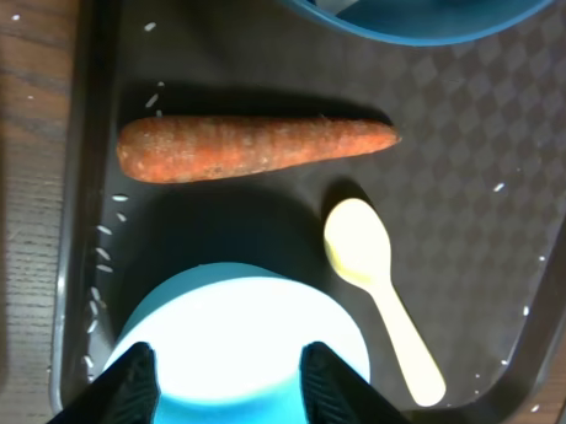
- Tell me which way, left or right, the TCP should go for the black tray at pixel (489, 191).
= right
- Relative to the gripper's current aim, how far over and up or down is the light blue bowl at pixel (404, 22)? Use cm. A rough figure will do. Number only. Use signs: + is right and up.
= (7, 7)
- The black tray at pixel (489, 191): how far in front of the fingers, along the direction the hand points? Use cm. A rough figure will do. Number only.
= 14
